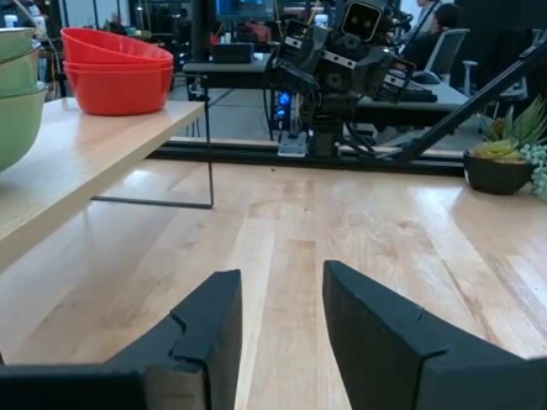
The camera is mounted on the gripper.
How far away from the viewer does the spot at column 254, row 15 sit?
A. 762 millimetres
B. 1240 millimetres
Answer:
B
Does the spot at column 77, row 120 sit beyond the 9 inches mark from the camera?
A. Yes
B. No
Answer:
A
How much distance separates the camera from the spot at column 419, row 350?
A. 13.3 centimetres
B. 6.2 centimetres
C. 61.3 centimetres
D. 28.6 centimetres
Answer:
B
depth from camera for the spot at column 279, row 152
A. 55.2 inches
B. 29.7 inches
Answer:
B
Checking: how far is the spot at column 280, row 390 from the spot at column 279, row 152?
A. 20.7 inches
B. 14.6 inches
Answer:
A
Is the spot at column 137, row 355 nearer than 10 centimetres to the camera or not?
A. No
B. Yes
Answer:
B
